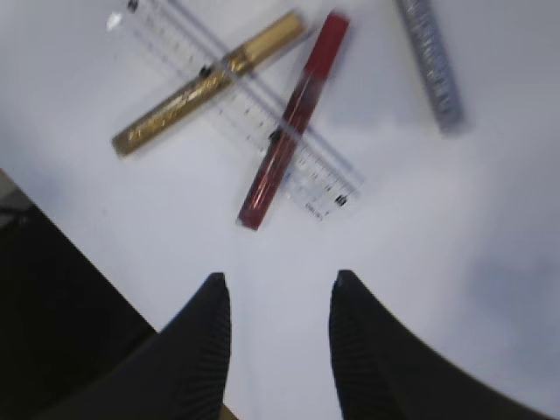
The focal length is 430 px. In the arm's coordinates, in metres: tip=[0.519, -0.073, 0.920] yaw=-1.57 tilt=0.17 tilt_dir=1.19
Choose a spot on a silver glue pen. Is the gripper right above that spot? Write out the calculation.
Silver glue pen: at (430, 61)
Where the gripper would land: (310, 157)
Error right in the picture: about 0.058 m
Error up in the picture: about 0.053 m
Picture right, in the arm's axes = (cos(yaw), sin(yaw)) = (cos(-1.57), sin(-1.57)) = (0.001, -1.000)
Picture up, in the arm's axes = (-sin(yaw), cos(yaw)) = (1.000, 0.001)
Move = error right * picture right + error up * picture up = 0.058 * (0.001, -1.000) + 0.053 * (1.000, 0.001) = (0.053, -0.058) m
Target = tip + move = (0.519, -0.073) + (0.053, -0.058) = (0.572, -0.131) m
Distance to move = sqrt(0.053^2 + (-0.058)^2) = 0.079 m
Lined up (within 0.02 m)? 0.079 >= 0.02, so no
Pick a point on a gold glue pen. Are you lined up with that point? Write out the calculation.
Gold glue pen: at (206, 83)
Where the gripper would land: (310, 157)
Error right in the picture: about -0.057 m
Error up in the picture: about 0.040 m
Picture right, in the arm's axes = (cos(yaw), sin(yaw)) = (cos(-1.57), sin(-1.57)) = (0.001, -1.000)
Picture up, in the arm's axes = (-sin(yaw), cos(yaw)) = (1.000, 0.001)
Move = error right * picture right + error up * picture up = -0.057 * (0.001, -1.000) + 0.040 * (1.000, 0.001) = (0.040, 0.057) m
Target = tip + move = (0.519, -0.073) + (0.040, 0.057) = (0.559, -0.016) m
Distance to move = sqrt(0.040^2 + 0.057^2) = 0.070 m
Lined up (within 0.02 m)? 0.070 >= 0.02, so no
